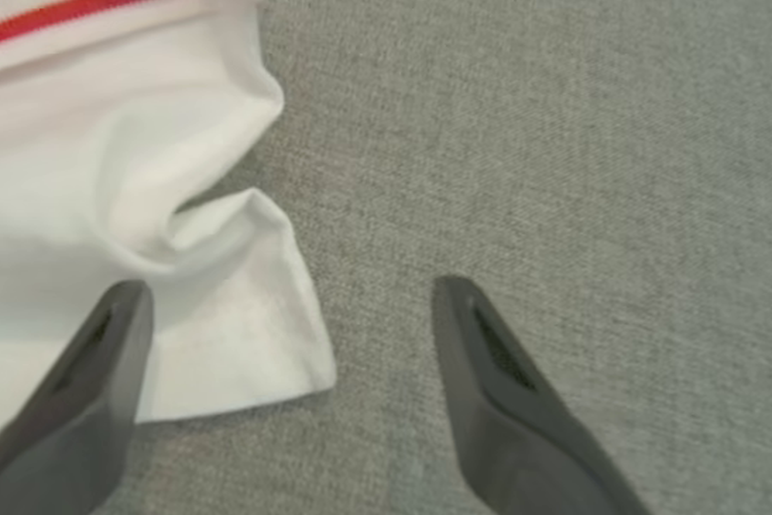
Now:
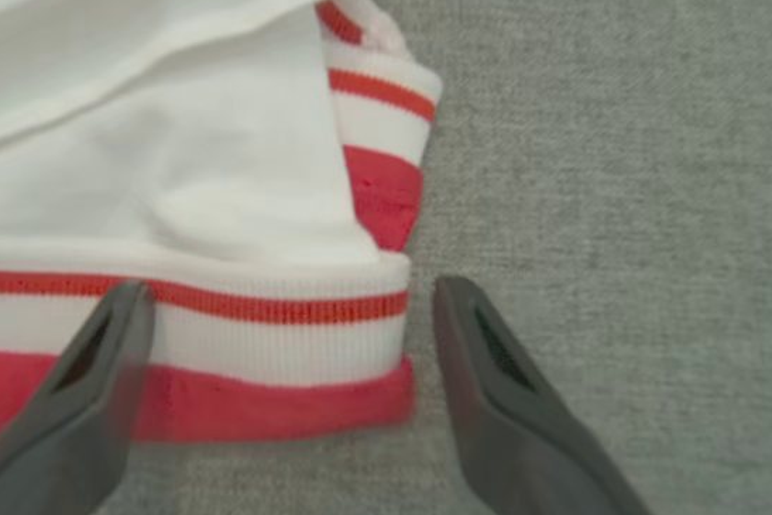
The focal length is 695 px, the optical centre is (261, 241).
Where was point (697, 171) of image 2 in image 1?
out of view
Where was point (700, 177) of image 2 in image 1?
out of view
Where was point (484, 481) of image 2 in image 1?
on the gripper
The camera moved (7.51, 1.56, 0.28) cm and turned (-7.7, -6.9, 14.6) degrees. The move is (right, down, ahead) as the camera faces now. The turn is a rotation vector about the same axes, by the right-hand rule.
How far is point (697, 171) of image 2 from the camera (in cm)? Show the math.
Match in image 1: out of view, so can't triangulate
Depth by eye ≈ 11.8 cm
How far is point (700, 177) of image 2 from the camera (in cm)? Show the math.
Match in image 1: out of view, so can't triangulate
Depth by eye ≈ 11.7 cm
